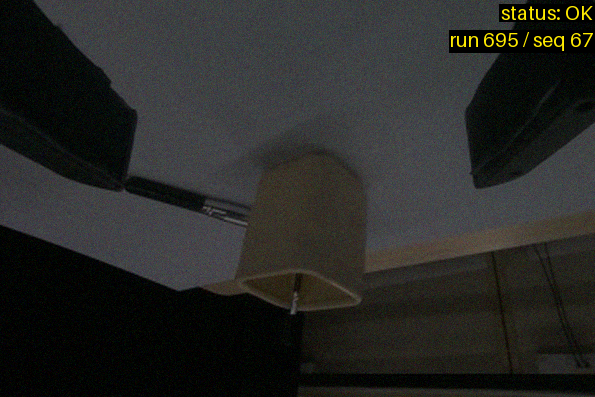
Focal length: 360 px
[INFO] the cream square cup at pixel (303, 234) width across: 9.6 centimeters.
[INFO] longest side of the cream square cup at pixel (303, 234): 14.1 centimeters.
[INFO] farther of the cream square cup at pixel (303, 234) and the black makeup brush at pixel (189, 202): The black makeup brush.
